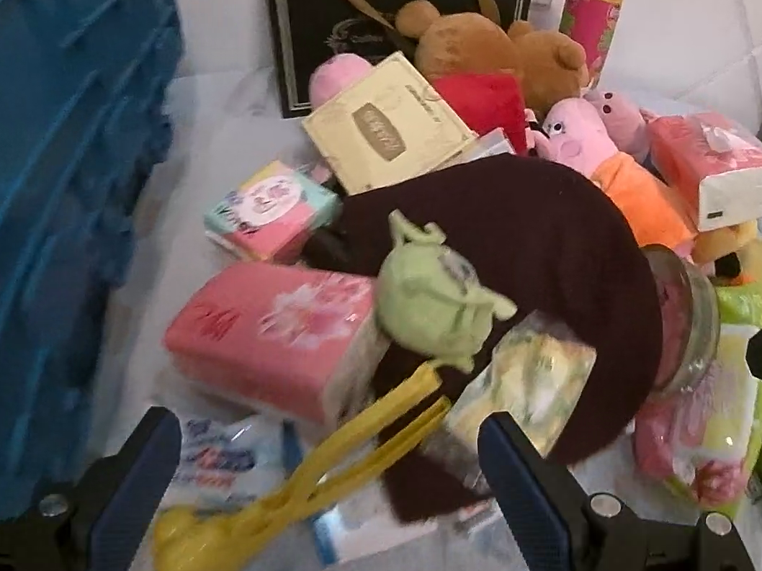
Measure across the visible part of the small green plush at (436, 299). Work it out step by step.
Actual span: about 6.7 cm
Endpoints: (384, 260), (488, 338)
Span in the image = sqrt((488 - 384)^2 + (338 - 260)^2) = 130 px
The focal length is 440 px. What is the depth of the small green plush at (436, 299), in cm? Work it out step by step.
Depth = focal length * actual span / span in the image = 440 * 6.7 / 130 = 22.7 cm
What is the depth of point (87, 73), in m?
0.199
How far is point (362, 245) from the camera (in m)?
0.297
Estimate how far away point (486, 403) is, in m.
0.215
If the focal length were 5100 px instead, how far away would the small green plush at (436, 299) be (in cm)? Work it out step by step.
Depth = focal length * actual span / span in the image = 5100 * 6.7 / 130 = 262.8 cm
